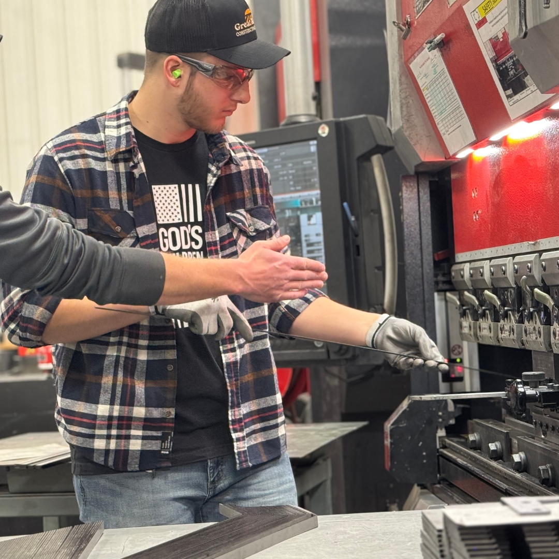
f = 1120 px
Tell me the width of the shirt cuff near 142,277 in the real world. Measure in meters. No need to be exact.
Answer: It's about 0.10 meters across.
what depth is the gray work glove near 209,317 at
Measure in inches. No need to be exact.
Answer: Close to 84 inches.
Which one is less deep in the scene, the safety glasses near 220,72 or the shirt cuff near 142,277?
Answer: Going with the shirt cuff.
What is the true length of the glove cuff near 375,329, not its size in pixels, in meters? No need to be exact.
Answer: It comes to about 0.08 meters.
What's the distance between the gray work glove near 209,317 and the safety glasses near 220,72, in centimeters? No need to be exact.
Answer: ~59 centimeters
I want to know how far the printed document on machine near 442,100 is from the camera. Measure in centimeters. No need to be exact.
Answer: Depth: 257 centimeters.
